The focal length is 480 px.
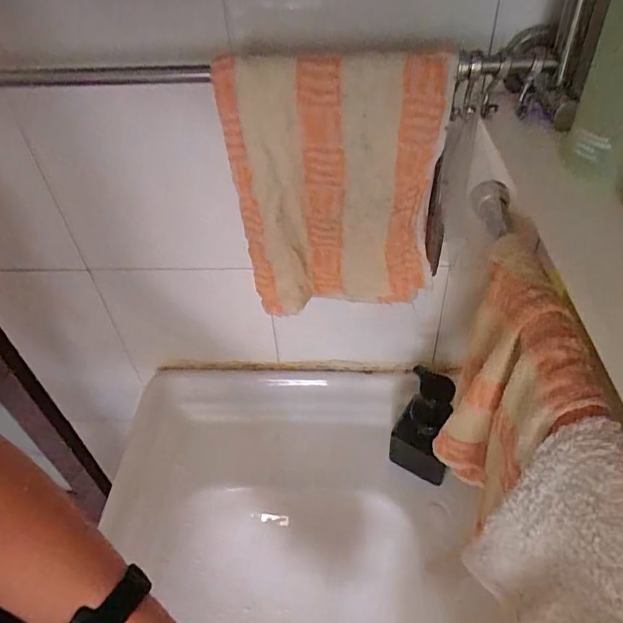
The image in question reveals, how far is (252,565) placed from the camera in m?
0.55

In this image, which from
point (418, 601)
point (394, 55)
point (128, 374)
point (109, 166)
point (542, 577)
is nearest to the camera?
point (542, 577)

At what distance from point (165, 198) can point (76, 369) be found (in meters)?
0.30

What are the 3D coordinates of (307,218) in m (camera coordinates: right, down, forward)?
(-0.003, -0.075, 0.388)

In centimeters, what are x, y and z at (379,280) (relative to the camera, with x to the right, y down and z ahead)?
(6.0, -2.7, 42.0)

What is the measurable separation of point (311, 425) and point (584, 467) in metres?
0.42

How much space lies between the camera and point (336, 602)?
0.53m

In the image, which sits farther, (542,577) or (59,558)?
(59,558)

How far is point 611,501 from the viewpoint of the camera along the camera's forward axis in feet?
0.66

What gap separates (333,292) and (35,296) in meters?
0.36

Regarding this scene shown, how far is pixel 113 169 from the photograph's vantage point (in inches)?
18.27

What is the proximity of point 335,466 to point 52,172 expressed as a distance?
449mm

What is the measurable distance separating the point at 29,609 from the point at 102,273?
0.33m

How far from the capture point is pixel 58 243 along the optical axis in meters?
0.52

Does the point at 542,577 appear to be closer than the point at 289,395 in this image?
Yes

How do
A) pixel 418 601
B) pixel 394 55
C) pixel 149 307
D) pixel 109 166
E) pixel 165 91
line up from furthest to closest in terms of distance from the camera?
pixel 149 307
pixel 418 601
pixel 109 166
pixel 165 91
pixel 394 55

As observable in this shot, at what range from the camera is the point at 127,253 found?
1.725ft

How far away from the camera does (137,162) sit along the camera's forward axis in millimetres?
454

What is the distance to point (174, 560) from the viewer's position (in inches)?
21.27

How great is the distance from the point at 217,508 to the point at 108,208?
35.4cm

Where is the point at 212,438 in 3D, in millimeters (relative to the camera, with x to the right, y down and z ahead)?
(-129, 166, 619)

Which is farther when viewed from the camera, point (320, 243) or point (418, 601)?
point (418, 601)

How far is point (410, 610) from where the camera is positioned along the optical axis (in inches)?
20.06
